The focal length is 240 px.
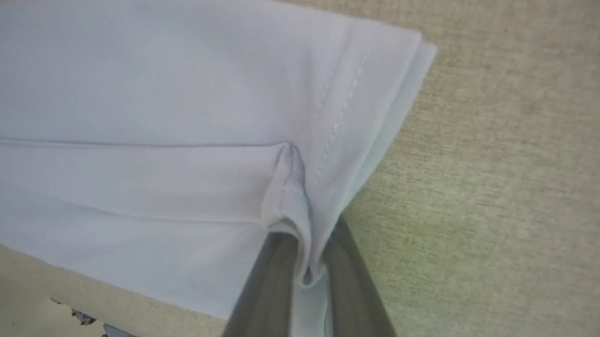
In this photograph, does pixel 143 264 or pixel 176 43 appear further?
pixel 143 264

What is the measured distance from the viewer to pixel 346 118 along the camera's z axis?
7.9cm

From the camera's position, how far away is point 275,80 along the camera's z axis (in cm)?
8.7

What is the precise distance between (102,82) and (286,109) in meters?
0.086

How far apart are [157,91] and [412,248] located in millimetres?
121

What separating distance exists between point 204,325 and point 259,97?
0.136 metres

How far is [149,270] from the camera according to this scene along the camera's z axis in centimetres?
12.8

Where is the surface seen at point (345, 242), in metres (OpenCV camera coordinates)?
(0.014, 0.023, 0.073)

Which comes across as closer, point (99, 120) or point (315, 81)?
point (315, 81)

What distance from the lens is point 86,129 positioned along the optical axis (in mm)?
112

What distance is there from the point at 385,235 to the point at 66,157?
0.158m

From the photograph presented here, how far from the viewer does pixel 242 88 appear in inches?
3.54

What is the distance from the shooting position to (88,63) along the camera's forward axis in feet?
0.335

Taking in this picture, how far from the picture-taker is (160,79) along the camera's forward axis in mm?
96

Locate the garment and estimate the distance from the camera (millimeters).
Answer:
[185, 141], 101 millimeters

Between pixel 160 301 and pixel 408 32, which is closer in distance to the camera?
pixel 408 32

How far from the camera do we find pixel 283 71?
3.34 inches

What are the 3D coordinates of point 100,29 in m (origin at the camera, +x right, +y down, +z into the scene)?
(-0.084, -0.059, 0.096)
